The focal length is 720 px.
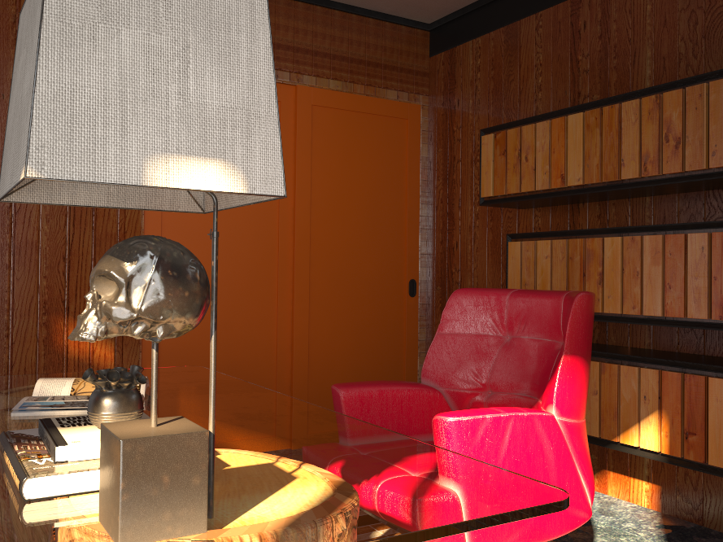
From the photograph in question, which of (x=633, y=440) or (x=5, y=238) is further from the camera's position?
(x=5, y=238)

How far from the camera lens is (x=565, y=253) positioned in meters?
3.16

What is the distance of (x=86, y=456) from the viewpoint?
1.22m

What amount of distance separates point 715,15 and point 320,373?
104 inches

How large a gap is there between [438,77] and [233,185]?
3.77m

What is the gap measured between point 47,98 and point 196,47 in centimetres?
19

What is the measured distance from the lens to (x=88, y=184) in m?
1.11

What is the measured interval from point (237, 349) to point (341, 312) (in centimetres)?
66

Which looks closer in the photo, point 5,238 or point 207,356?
point 5,238

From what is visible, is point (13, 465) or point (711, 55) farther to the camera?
point (711, 55)

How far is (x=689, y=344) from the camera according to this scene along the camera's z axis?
300cm

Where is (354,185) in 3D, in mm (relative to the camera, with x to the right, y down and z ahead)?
(-39, -510, 4279)

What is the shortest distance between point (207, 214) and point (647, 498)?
2.52m

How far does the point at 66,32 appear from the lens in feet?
2.66

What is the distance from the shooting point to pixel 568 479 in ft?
6.33

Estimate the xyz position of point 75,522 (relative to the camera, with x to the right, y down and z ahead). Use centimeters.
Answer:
(-41, 36, 103)

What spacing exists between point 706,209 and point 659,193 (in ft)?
0.63

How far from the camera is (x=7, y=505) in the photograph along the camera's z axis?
109 centimetres

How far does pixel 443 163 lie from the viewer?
4.40 m

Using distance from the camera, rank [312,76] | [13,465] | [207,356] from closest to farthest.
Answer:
[13,465]
[207,356]
[312,76]

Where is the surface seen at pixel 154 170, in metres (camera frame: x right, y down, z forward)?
(-0.25, -0.12, 0.85)

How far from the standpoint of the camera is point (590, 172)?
3046 millimetres

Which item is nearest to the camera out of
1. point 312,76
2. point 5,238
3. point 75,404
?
point 75,404
